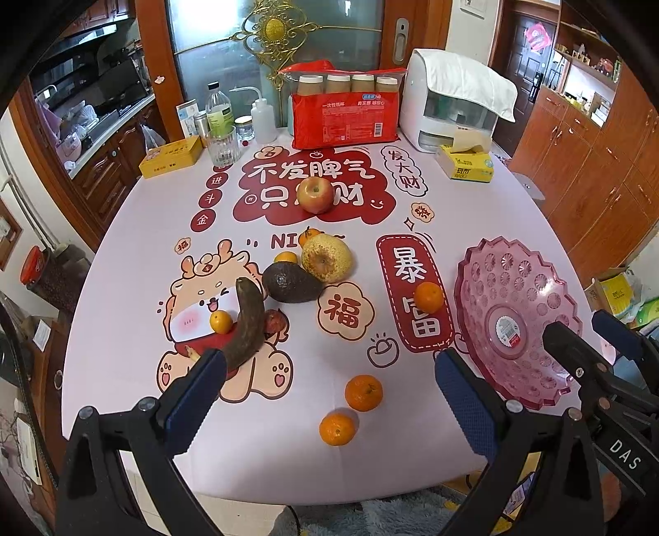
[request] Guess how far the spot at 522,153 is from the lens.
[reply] The spot at 522,153 sits about 151.9 centimeters away.
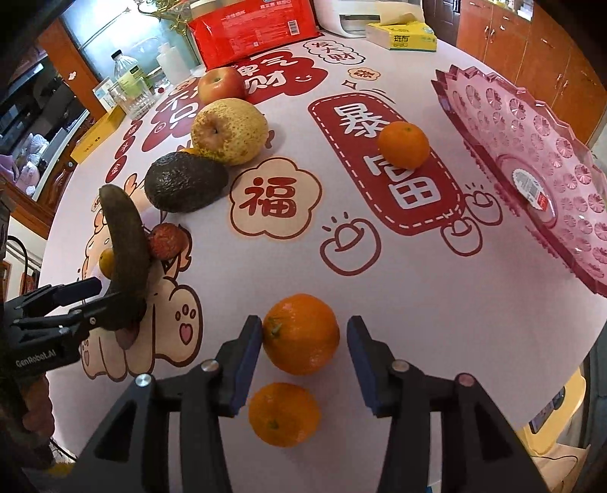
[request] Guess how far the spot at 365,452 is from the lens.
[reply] The spot at 365,452 sits about 10.8 centimeters away.
